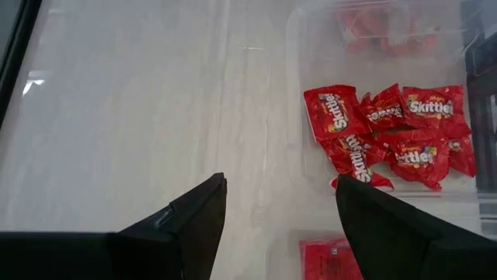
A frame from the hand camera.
> From this photo, how wide is the red candy packet seen at (335, 117)?
Options: 6 centimeters | 4 centimeters
6 centimeters
